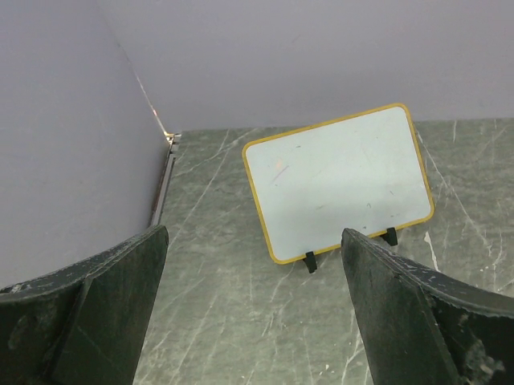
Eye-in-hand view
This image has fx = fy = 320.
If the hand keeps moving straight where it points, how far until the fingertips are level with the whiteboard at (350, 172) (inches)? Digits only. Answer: 11.6
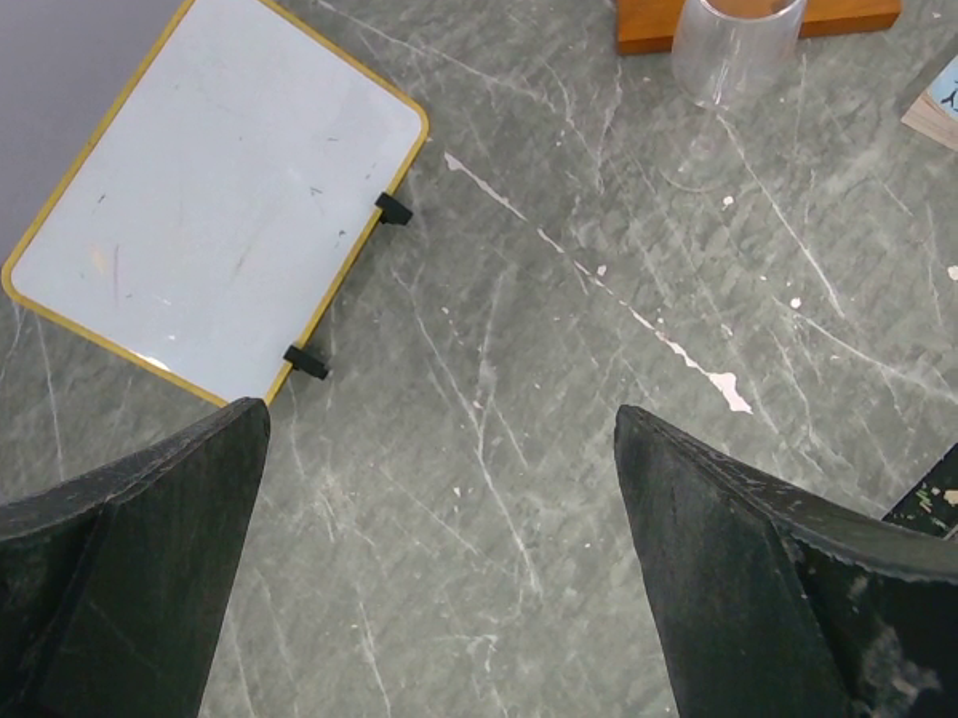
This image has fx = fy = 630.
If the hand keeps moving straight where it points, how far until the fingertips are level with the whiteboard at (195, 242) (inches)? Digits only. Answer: 11.1
